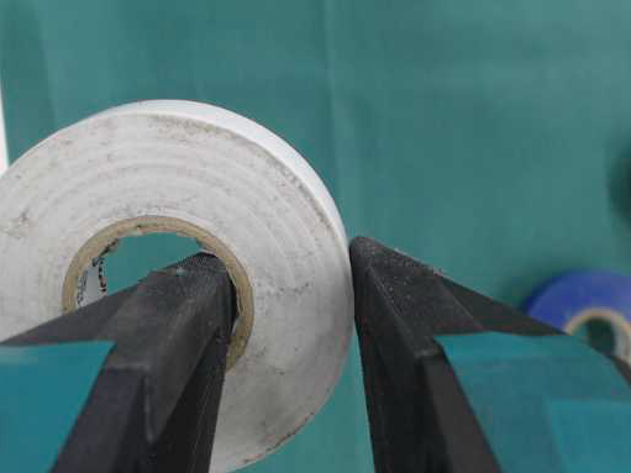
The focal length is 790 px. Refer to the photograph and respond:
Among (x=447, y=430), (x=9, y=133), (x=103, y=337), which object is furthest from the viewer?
(x=9, y=133)

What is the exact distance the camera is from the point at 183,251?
0.397 meters

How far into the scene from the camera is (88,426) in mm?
80

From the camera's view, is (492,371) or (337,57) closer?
(492,371)

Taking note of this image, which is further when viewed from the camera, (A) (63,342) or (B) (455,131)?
(B) (455,131)

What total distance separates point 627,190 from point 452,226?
0.092m

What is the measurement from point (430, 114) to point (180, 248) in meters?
0.144

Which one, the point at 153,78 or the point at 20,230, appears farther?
the point at 153,78

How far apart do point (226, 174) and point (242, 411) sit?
0.163 ft

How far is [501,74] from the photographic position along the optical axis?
1.326 feet

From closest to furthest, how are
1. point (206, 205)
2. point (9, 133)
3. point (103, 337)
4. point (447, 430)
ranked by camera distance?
point (447, 430) < point (103, 337) < point (206, 205) < point (9, 133)

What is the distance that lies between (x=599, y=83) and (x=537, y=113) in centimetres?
3.5

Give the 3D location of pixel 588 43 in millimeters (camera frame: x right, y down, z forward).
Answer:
(140, -99, 406)

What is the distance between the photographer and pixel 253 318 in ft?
0.490

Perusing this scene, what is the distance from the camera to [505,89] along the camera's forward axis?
404mm

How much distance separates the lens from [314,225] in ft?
0.469

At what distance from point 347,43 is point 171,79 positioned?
0.092 meters

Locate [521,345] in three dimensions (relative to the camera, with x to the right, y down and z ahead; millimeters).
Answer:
(25, 13, 96)

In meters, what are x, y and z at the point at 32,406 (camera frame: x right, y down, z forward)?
(-0.030, 0.018, 0.083)

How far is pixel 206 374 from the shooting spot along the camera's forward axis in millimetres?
132

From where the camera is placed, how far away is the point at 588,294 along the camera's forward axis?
1.274 feet

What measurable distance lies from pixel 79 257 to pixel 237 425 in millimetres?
47

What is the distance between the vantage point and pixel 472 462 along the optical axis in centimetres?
7.6
